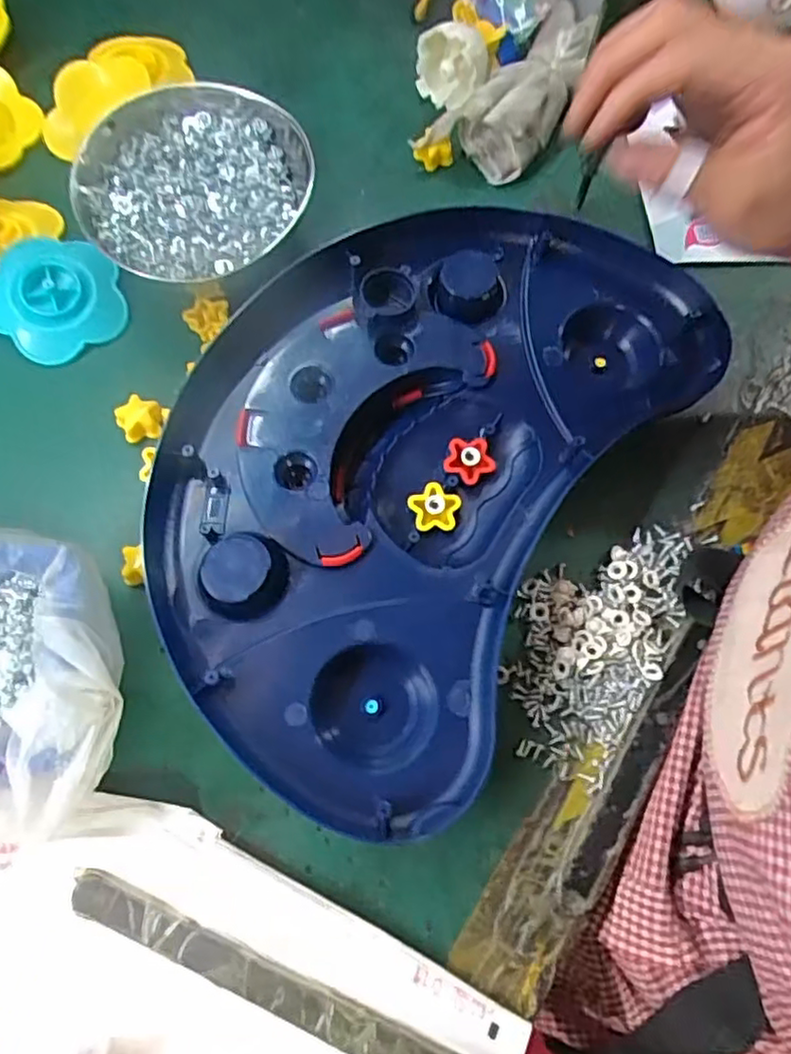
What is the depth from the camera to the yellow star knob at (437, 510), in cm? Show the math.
Edges: (406, 504), (462, 504)
Real size parallel to the image plane ≈ 2.9 cm
Apparent size = 462 - 406 = 56 px
Focal length ≈ 660 px
Distance from the camera = focal length × real size / apparent size = 660 × 2.9 / 56 = 34.2 cm
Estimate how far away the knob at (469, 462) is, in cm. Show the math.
Edges: (442, 462), (496, 462)
Real size parallel to the image plane ≈ 2.8 cm
Apparent size = 496 - 442 = 54 px
Distance from the camera = focal length × real size / apparent size = 660 × 2.8 / 54 = 34.2 cm
